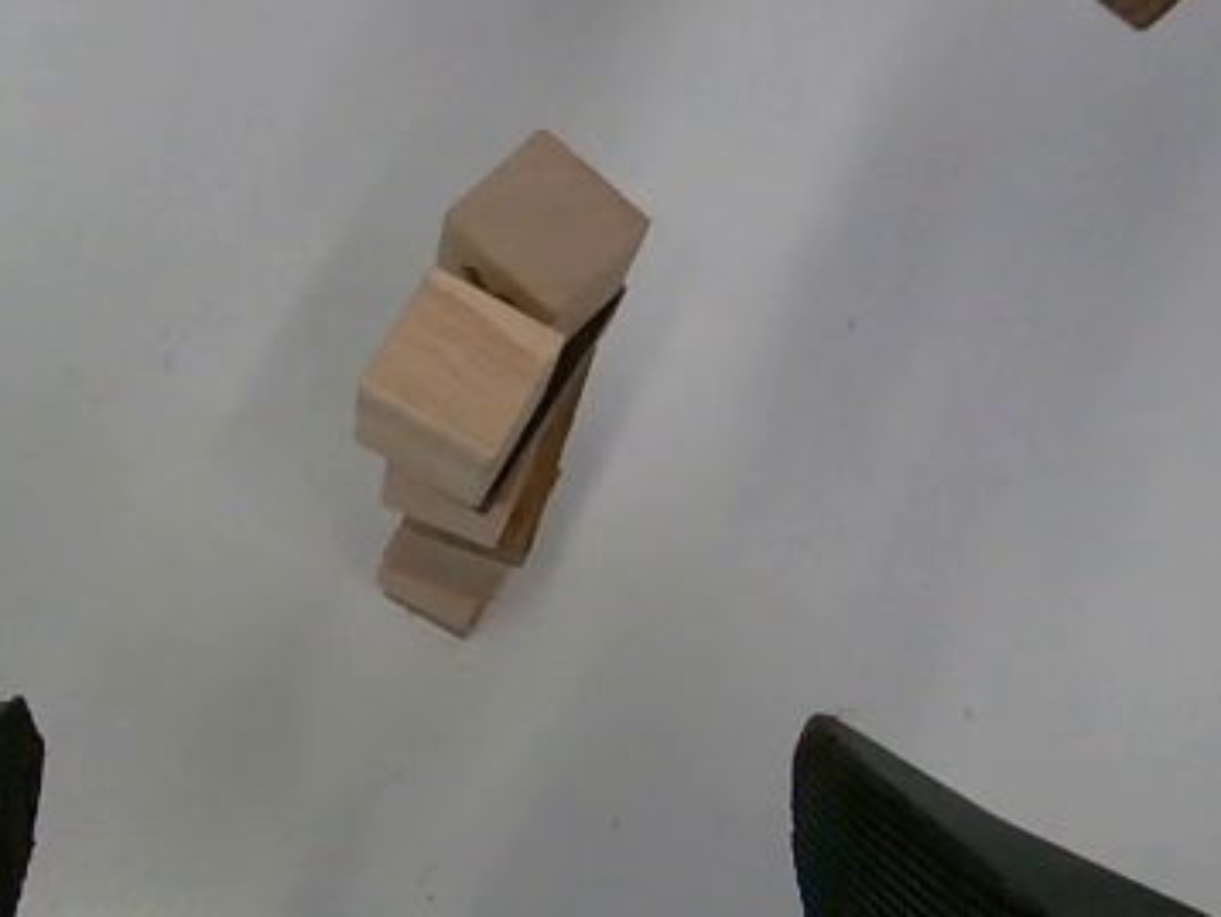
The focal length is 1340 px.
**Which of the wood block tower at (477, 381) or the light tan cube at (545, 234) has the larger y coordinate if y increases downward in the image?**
The wood block tower

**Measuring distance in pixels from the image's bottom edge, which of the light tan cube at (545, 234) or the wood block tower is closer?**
The wood block tower

